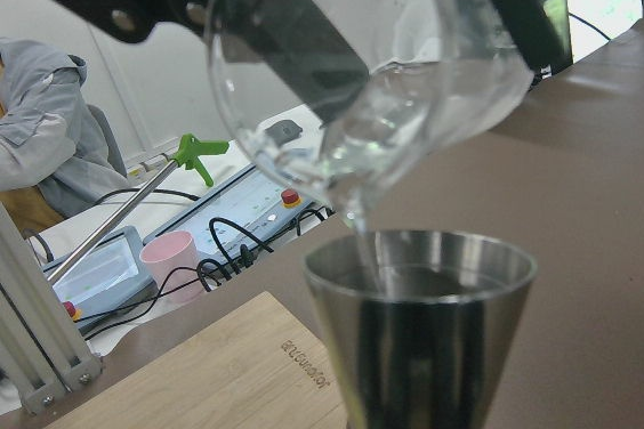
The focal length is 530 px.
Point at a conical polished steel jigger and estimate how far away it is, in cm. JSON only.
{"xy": [417, 342], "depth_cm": 9.3}
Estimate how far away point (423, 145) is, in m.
0.123
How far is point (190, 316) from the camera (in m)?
0.554
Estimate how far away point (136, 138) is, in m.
2.397
